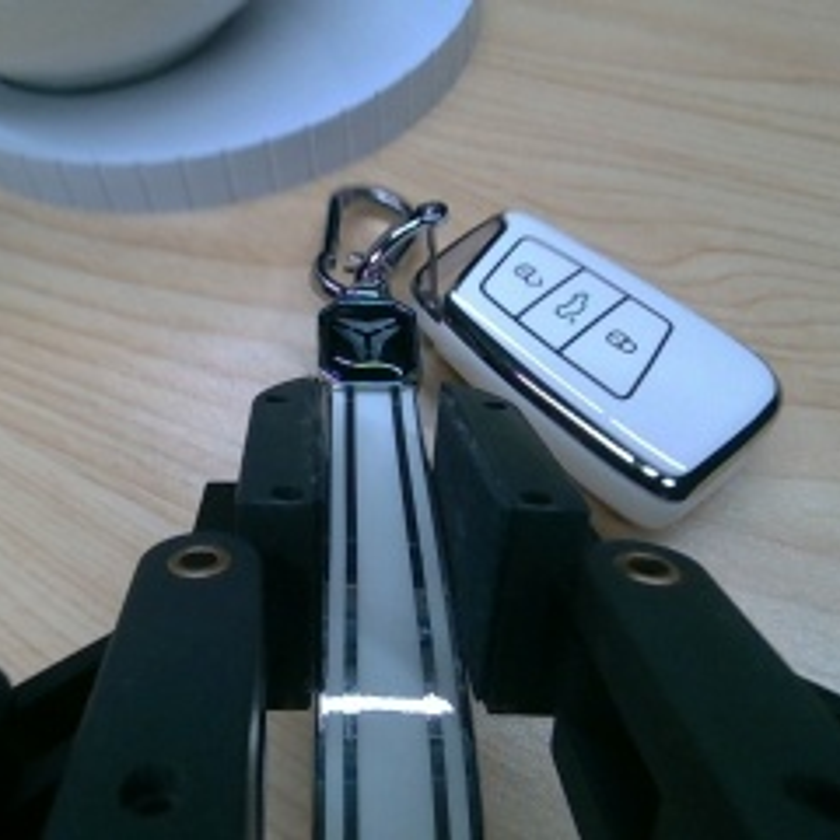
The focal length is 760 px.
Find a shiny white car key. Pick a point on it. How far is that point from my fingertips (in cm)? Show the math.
Where the fingertips would meet: pixel (377, 463), depth ≈ 11.2 cm
Shiny white car key: pixel (645, 393), depth ≈ 13.0 cm
Ahead = object depth − fingertip depth = 13.0 − 11.2 = 1.8 cm
Right of the fingertips ≈ 4.8 cm
Down from the fingertips ≈ -1.1 cm
Total distance = √(ahead² + right² + down²) = √(1.8² + 4.8² + (-1.1)²) = 5.2 cm
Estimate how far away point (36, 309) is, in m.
0.174
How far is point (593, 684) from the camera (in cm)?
7.0
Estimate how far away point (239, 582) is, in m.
0.069
